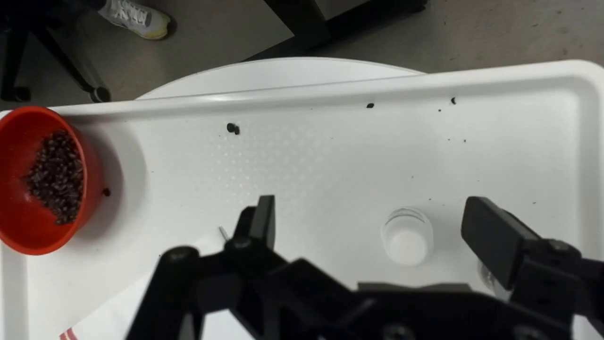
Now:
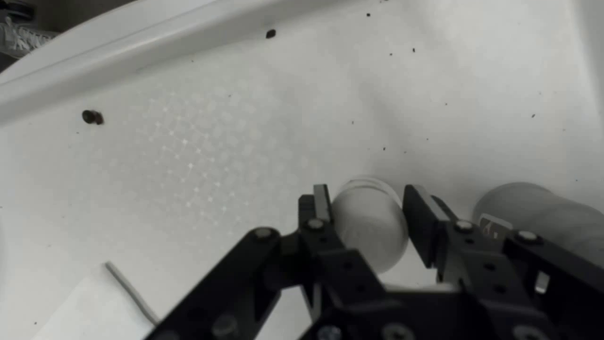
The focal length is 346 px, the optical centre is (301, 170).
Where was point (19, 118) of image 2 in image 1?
[181, 116]
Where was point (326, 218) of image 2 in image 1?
on the gripper
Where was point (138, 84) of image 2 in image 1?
[270, 115]
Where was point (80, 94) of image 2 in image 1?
[227, 112]
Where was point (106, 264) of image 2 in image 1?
[219, 228]
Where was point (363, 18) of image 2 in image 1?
[435, 112]
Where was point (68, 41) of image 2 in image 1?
[226, 72]
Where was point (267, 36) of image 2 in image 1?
[367, 106]
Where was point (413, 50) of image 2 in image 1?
[464, 140]
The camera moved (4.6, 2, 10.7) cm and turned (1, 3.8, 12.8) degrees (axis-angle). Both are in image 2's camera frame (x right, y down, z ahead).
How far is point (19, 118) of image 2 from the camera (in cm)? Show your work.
In image 1: (181, 116)
Lens distortion: small
Corrected for the turn = (181, 116) rotated by (-1, -3.8, -12.8) degrees = (146, 152)
Shift in x = 146 - 19 = 127 px
Pixels from centre = 146 - 301 = -155 px
Depth = (focal length * move right - pixels from centre * move ahead) / shift = (346 * 4.6 - (-155) * 10.7) / 127 = (1591.6 - (-1658.5)) / 127 = 3250.1 / 127 = 25.6 cm
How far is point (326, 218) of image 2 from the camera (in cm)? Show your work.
In image 1: it moves with the camera, so can't triangulate
Estimated depth: about 13.4 cm
